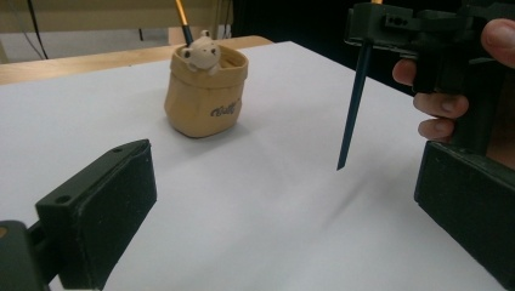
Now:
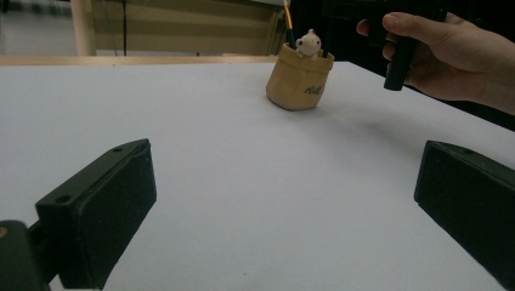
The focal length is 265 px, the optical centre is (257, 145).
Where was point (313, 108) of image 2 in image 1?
[232, 127]
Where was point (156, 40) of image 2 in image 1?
[77, 18]
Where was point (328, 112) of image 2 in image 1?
[251, 129]
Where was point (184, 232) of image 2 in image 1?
out of view
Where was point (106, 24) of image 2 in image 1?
[1, 0]
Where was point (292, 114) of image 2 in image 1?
[198, 144]
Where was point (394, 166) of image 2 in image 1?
[325, 212]
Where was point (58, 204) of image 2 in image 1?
on the gripper
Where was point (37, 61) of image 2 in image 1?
out of view
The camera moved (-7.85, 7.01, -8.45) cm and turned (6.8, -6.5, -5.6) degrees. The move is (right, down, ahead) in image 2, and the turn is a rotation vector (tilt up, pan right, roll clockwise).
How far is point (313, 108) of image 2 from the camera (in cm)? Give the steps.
Same point in image 1: (232, 127)
Lens distortion: small
With the camera's turn undone = (232, 127) rotated by (-6.8, 6.5, 5.6) degrees = (262, 158)
Disparity in x = 262 - 313 = -51 px
Pixels from centre = 262 - 257 = 5 px
Depth = (focal length · move right - pixels from centre · move ahead) / disparity = (265 · (-7.85) - 5 · (-8.45)) / (-51) = (-2080.25 - (-42.25)) / (-51) = -2038 / (-51) = 40.0 cm
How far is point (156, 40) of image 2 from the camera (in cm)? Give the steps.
Same point in image 1: (77, 18)
Lens distortion: small
With the camera's turn undone = (77, 18) rotated by (-6.8, 6.5, 5.6) degrees = (135, 48)
Disparity in x = 135 - 156 = -21 px
Pixels from centre = 135 - 257 = -122 px
Depth = (focal length · move right - pixels from centre · move ahead) / disparity = (265 · (-7.85) - (-122) · (-8.45)) / (-21) = (-2080.25 - 1030.9) / (-21) = -3111.15 / (-21) = 148.2 cm
